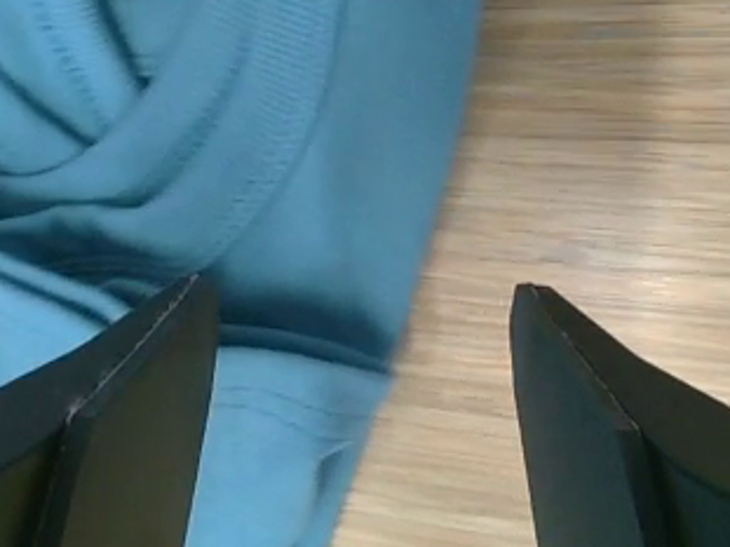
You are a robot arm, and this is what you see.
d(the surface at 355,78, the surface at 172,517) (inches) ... 4
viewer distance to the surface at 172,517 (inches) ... 5
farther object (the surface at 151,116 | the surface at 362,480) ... surface at 362,480
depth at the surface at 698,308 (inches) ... 7
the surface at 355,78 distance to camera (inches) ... 7
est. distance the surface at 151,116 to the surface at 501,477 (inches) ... 5
